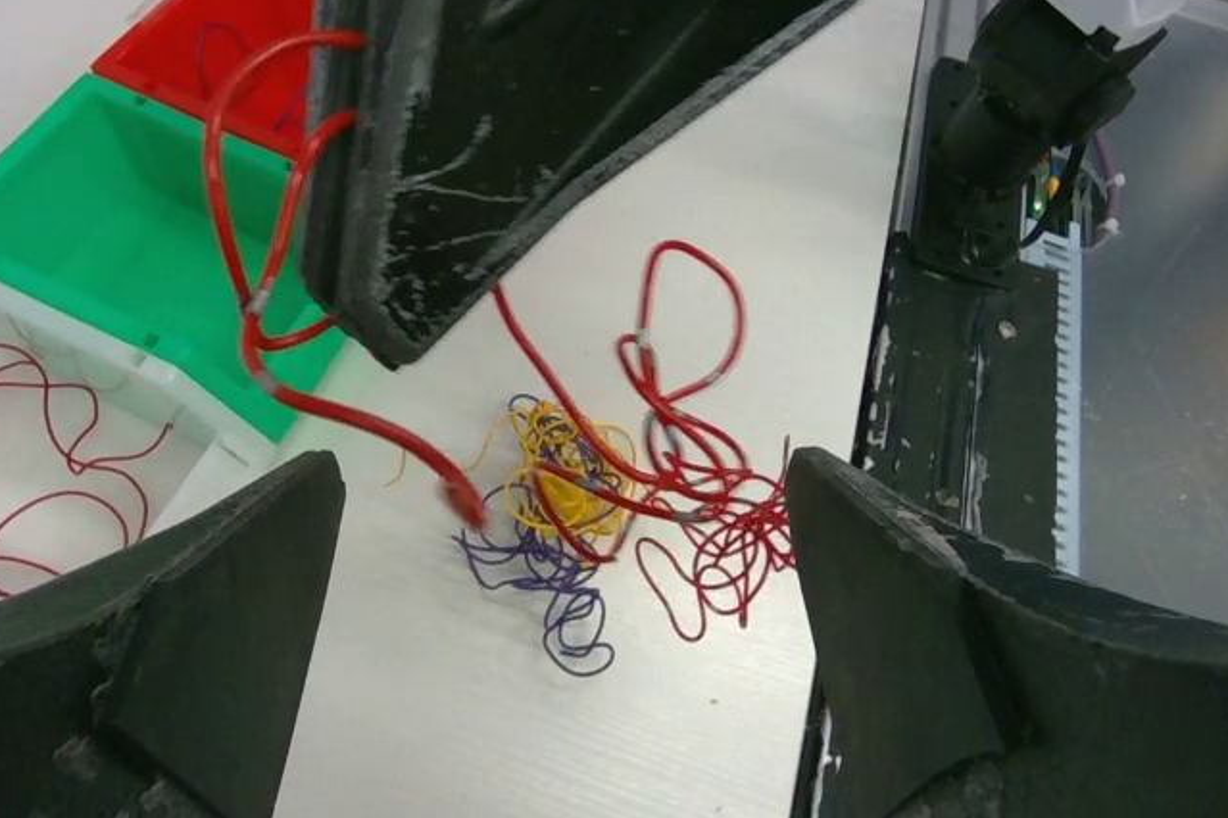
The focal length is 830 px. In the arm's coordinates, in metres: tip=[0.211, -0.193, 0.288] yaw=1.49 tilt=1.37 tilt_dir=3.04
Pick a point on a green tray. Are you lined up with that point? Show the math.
Green tray: at (75, 219)
Going straight down, the gripper lands at: (516, 671)
Offset right in the image ≈ -0.243 m
Offset up in the image ≈ 0.225 m
Image right, in the arm's axes = (cos(yaw), sin(yaw)) = (cos(1.49), sin(1.49)) = (0.081, 0.997)
Image up, in the arm's axes = (-sin(yaw), cos(yaw)) = (-0.997, 0.081)
Move = offset right × image right + offset up × image up = -0.243 × (0.081, 0.997) + 0.225 × (-0.997, 0.081) = (-0.244, -0.224) m
Target = tip + move = (0.211, -0.193) + (-0.244, -0.224) = (-0.033, -0.417) m
Distance to move = √((-0.244)² + (-0.224)²) = 0.331 m
Lined up (within 0.02 m)? 0.331 ≥ 0.02, so no
